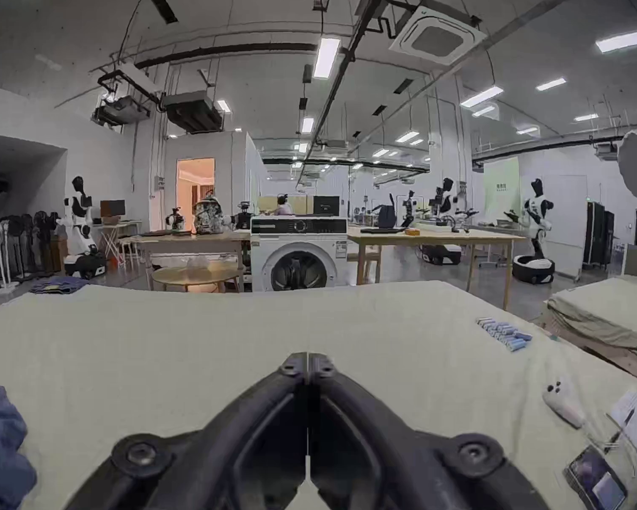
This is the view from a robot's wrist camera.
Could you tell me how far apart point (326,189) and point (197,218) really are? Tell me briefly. Between point (326,189) and point (197,218), the distance is 701 centimeters.
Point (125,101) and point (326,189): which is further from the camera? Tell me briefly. Of point (125,101) and point (326,189), the more distant from the viewpoint is point (326,189).
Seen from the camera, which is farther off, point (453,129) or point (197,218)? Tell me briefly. Depth comparison of point (453,129) and point (197,218): the farther is point (453,129).
